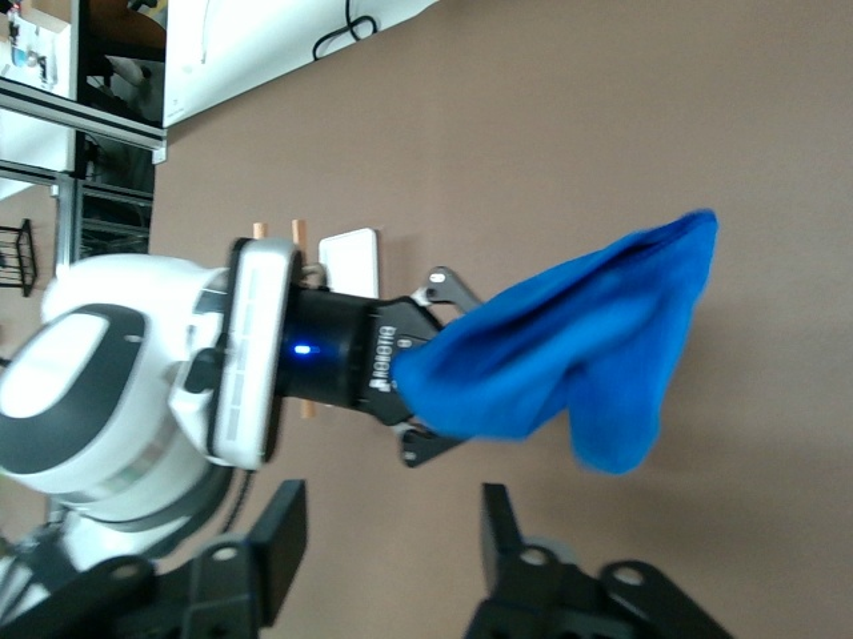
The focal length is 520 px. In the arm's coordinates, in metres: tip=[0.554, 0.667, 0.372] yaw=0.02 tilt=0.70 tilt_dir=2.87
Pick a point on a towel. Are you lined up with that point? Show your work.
Towel: at (584, 338)
Spot straight below the gripper: (680, 407)
Error right in the picture: about 0.044 m (measured in the arm's xy plane; from this camera angle, the point appears left of the landing spot)
Error up in the picture: about 0.053 m
Picture right, in the arm's axes = (cos(yaw), sin(yaw)) = (cos(0.02), sin(0.02)) = (1.000, 0.020)
Picture up, in the arm's axes = (-sin(yaw), cos(yaw)) = (-0.020, 1.000)
Move = error right * picture right + error up * picture up = 0.044 * (1.000, 0.020) + 0.053 * (-0.020, 1.000) = (0.043, 0.054) m
Goal = tip + move = (0.554, 0.667) + (0.043, 0.054) = (0.597, 0.721) m
Length of the move = sqrt(0.043^2 + 0.054^2) = 0.069 m
Lined up (within 0.02 m)? 0.069 >= 0.02, so no
